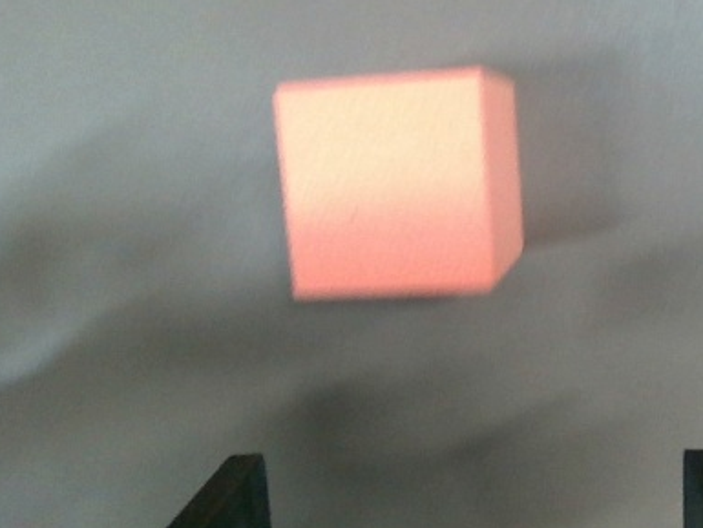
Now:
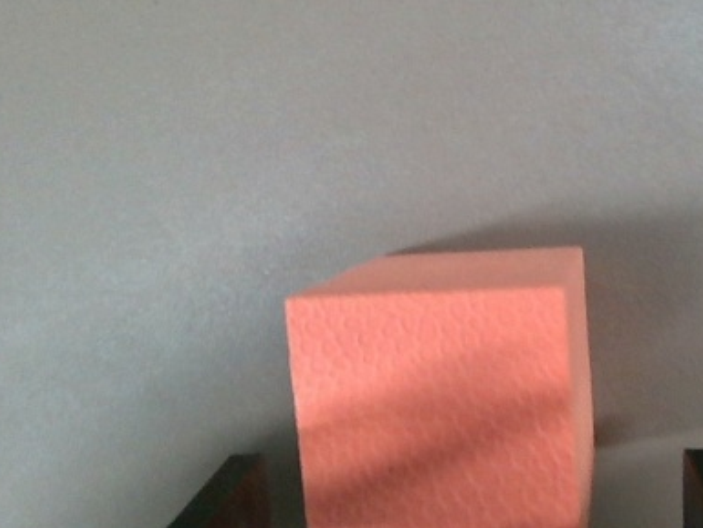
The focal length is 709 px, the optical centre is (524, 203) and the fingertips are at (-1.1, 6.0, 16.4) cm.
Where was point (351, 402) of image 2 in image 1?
[323, 168]
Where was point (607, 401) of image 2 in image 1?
[534, 210]
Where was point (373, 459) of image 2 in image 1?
[339, 210]
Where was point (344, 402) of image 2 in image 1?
[317, 168]
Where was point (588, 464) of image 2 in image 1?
[513, 246]
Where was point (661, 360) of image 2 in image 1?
[580, 177]
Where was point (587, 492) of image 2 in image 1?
[509, 263]
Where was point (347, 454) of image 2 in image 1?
[320, 203]
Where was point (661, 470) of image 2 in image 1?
[578, 268]
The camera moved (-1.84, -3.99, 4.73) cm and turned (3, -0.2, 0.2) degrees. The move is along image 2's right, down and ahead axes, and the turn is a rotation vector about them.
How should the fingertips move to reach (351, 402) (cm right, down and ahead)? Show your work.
Match in image 1: (323, 168)
Lens distortion: small
With the camera's turn undone = (323, 168) rotated by (-3, 0.2, -0.2) degrees = (326, 206)
Parallax in y = 206 - 402 = -196 px
Pixels from centre = 206 - 203 = 3 px
Depth = (focal length * move down - pixels from centre * move ahead) / parallax = (709 * (-3.99) - 3 * 4.73) / (-196) = (-2828.91 - 14.19) / (-196) = -2843.1 / (-196) = 14.5 cm
Right of the camera = (x - centre x) * depth / focal length = (351 - 524) * 14.5 / 709 = -3.5 cm
Down from the camera = (y - centre y) * depth / focal length = (402 - 203) * 14.5 / 709 = 4.1 cm
Offset = (right, down, depth) - fingertips = (-3.5, 4.1, 14.5) - (-1.1, 6.0, 16.4) = (-2.4, -1.9, -1.9) cm
Would closing now pinch that exact spot? no
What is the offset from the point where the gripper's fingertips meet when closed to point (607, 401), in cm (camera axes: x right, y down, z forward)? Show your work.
Match in image 1: (534, 210)
Lens distortion: small
With the camera's turn undone = (534, 210) rotated by (-3, 0.2, -0.2) degrees = (537, 247)
Parallax in y = 247 - 401 = -154 px
Pixels from centre = 247 - 203 = 44 px
Depth = (focal length * move down - pixels from centre * move ahead) / parallax = (709 * (-3.99) - 44 * 4.73) / (-154) = (-2828.91 - 208.12) / (-154) = -3037.03 / (-154) = 19.7 cm
Right of the camera = (x - centre x) * depth / focal length = (607 - 524) * 19.7 / 709 = 2.3 cm
Down from the camera = (y - centre y) * depth / focal length = (401 - 203) * 19.7 / 709 = 5.5 cm
Offset = (right, down, depth) - fingertips = (2.3, 5.5, 19.7) - (-1.1, 6.0, 16.4) = (3.4, -0.5, 3.3) cm
Would closing now pinch that exact spot? no
